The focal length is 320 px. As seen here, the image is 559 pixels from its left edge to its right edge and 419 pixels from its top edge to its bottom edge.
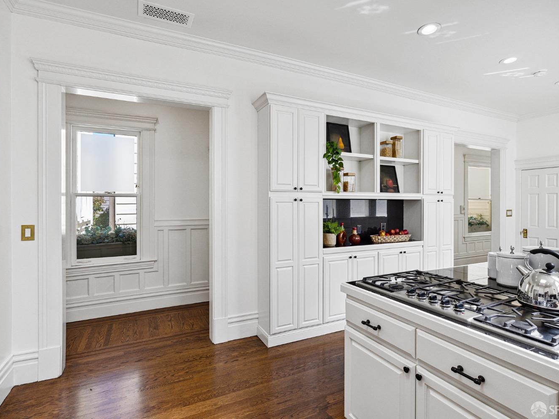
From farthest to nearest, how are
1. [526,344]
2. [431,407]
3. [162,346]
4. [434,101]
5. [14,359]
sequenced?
[434,101] → [162,346] → [14,359] → [431,407] → [526,344]

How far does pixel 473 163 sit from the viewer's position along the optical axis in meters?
7.03

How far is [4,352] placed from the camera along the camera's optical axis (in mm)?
2335

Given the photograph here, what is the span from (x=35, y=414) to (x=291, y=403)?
5.46 feet

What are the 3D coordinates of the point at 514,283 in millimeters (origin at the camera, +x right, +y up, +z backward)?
(1250, -395, -1711)

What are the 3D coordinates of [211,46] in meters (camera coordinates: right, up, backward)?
(-0.65, 1.57, -3.12)

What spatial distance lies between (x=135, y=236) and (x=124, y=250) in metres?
0.22

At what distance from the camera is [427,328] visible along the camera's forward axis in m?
1.38

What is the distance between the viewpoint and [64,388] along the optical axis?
240 centimetres

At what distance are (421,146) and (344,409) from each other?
3148 millimetres

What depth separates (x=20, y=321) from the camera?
2500mm

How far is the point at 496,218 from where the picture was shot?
554 centimetres

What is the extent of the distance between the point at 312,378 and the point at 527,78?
14.4 feet

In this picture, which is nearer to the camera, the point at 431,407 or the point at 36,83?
the point at 431,407

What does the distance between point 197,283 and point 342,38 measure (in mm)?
3454

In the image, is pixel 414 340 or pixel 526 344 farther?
pixel 414 340

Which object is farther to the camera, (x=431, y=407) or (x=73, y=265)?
(x=73, y=265)

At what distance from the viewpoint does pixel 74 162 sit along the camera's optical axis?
388 cm

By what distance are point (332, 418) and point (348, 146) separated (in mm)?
2768

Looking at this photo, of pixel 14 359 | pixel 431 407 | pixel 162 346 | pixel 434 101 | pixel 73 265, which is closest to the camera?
pixel 431 407

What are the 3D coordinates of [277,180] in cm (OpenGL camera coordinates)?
(-2, 28, -312)

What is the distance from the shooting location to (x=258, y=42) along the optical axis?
3131 millimetres

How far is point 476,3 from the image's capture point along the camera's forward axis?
8.19 ft
